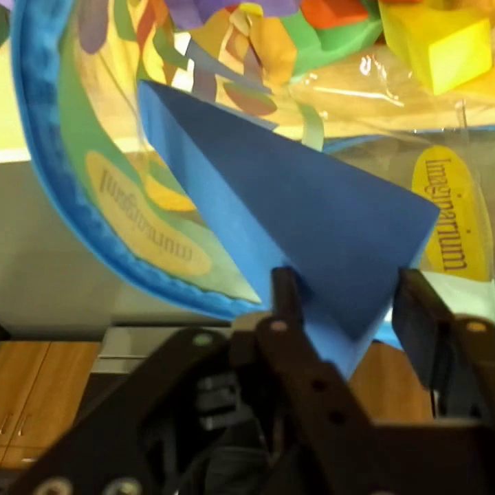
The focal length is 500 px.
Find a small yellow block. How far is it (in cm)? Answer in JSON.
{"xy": [436, 38], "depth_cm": 31.0}
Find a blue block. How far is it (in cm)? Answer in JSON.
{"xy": [302, 214], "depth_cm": 18.7}
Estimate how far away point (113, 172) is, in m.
0.213
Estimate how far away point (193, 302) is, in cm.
24.9
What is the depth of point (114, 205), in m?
0.208
